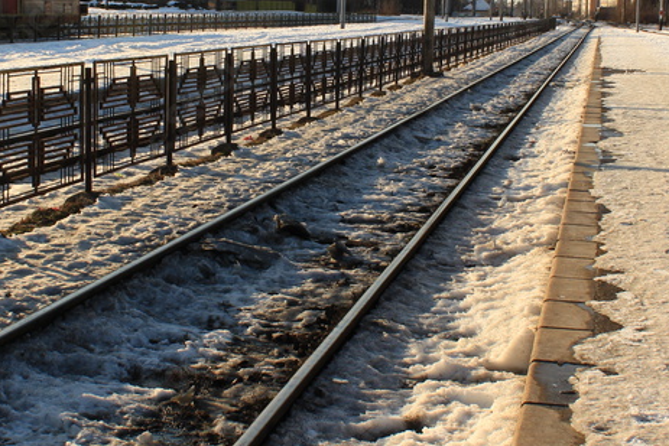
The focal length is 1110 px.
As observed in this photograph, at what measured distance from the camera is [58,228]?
9.54 meters

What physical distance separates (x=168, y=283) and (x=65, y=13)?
122 ft

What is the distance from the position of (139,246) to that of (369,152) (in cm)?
672

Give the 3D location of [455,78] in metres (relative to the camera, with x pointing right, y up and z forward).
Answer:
(3.51, 4.18, 31.93)

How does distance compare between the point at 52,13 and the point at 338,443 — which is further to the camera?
the point at 52,13

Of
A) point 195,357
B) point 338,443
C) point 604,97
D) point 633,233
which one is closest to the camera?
point 338,443

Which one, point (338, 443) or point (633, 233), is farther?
point (633, 233)

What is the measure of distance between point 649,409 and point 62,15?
4021 centimetres

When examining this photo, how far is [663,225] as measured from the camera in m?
10.0

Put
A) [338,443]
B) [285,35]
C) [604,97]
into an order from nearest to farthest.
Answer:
[338,443]
[604,97]
[285,35]

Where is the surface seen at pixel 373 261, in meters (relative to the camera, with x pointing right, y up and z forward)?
(0.31, -0.31, 8.99)

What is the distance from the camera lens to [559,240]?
9.19 meters

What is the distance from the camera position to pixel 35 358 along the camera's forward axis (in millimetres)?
6200

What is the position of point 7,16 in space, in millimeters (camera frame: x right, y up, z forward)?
(-11739, 7411, 39039)

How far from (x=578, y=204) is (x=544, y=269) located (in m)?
2.56

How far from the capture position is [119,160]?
43.7ft

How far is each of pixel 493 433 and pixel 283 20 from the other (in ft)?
236

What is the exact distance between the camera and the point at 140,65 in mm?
22537

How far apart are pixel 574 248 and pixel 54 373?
4.48 m

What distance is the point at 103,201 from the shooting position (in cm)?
1086

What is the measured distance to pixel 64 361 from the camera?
6206 millimetres

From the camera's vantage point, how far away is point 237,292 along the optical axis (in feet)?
26.0
